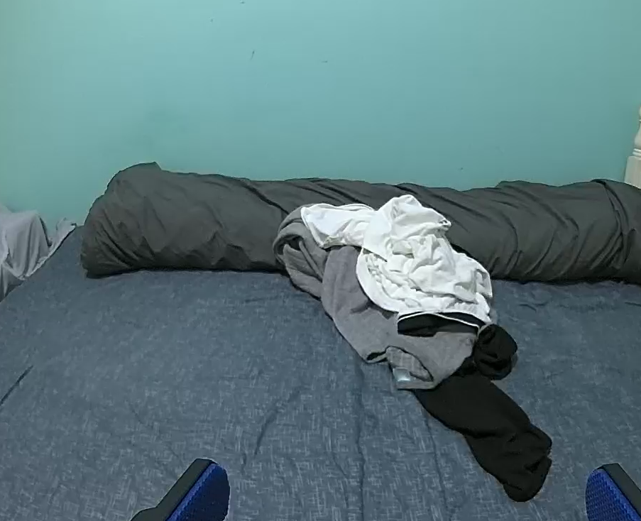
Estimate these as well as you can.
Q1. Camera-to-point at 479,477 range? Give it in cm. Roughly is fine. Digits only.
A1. 53

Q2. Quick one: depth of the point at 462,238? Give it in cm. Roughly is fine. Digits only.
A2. 109

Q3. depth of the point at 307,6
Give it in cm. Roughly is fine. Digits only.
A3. 116

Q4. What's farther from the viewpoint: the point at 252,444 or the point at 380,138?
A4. point at 380,138

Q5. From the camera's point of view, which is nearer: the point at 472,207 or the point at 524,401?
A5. point at 524,401

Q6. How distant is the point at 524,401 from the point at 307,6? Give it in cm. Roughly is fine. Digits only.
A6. 120

